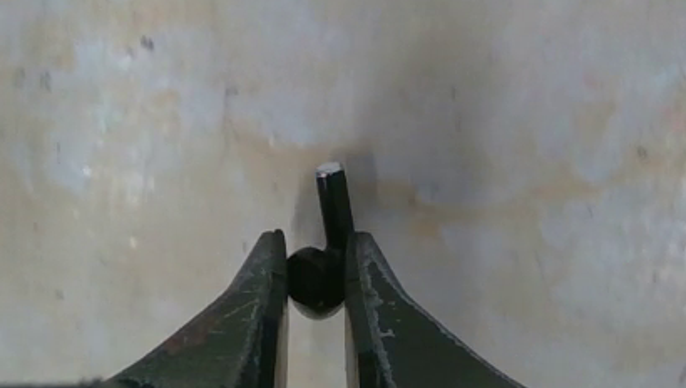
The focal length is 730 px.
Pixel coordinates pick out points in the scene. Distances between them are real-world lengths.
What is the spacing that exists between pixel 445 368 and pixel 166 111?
0.104 meters

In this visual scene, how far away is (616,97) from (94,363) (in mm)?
140

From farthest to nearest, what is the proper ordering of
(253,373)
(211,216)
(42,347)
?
(42,347) → (211,216) → (253,373)

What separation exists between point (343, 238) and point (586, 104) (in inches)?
2.27

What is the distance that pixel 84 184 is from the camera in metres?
0.174

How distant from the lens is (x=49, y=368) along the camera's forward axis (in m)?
0.190

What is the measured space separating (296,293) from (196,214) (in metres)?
0.033

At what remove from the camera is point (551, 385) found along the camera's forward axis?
0.161m

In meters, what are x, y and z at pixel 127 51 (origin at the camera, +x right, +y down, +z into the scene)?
(-0.049, -0.032, 0.162)

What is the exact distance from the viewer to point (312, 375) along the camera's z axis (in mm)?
173

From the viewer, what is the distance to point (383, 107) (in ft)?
0.500

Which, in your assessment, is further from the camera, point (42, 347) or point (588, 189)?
point (42, 347)

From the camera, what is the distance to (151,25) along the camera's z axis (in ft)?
0.522

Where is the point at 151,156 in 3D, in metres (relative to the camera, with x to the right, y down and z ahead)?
(-0.044, -0.009, 0.168)

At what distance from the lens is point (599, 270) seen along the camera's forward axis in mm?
151

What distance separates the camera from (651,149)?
0.143 metres

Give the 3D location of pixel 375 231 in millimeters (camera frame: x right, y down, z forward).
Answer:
(7, 8, 160)

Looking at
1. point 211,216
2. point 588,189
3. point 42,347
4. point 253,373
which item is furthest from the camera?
point 42,347

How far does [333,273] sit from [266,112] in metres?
0.038

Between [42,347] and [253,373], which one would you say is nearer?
[253,373]

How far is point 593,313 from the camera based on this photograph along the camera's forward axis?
15.4 centimetres

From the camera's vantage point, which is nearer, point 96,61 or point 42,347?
point 96,61

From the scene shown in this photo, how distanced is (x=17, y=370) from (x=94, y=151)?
0.219ft
